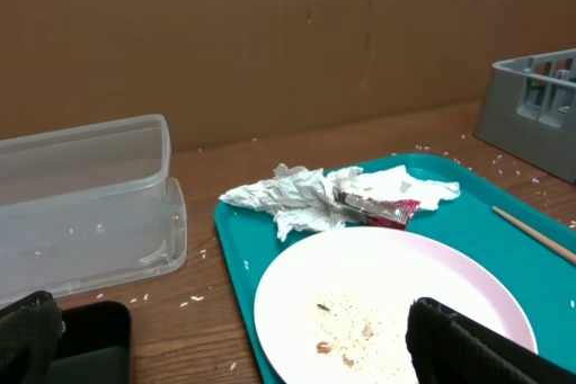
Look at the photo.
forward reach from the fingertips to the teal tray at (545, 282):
16.0 cm
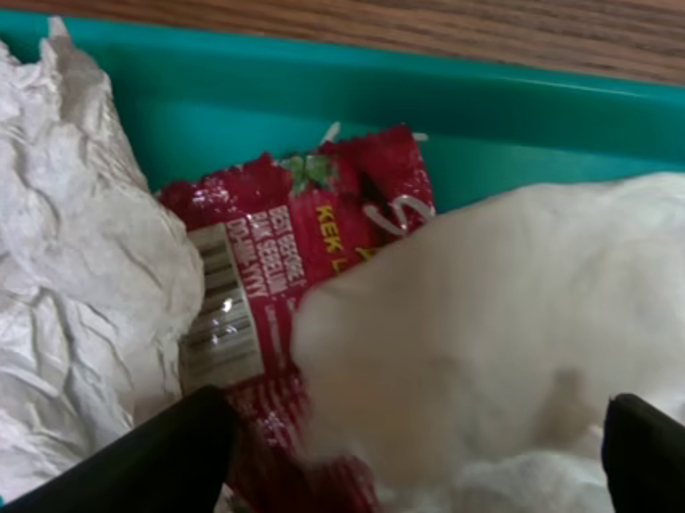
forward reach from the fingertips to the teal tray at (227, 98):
5.5 cm
